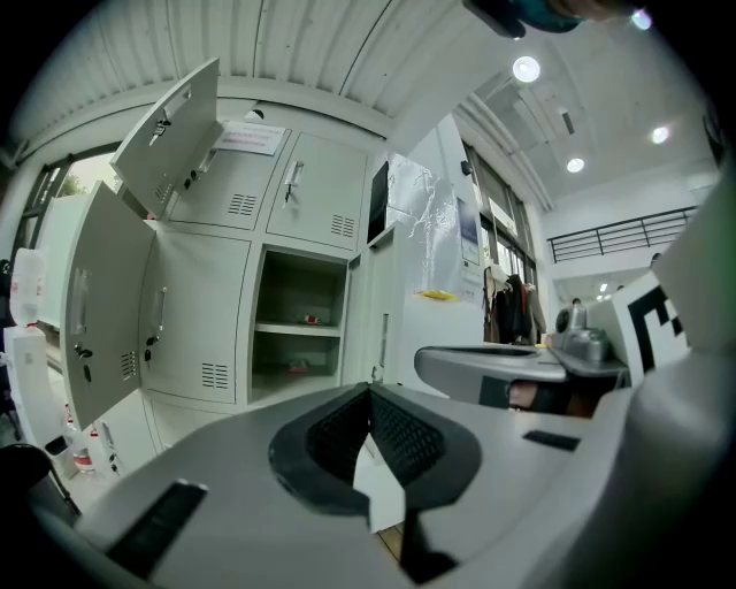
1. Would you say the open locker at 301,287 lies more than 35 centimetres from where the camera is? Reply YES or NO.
YES.
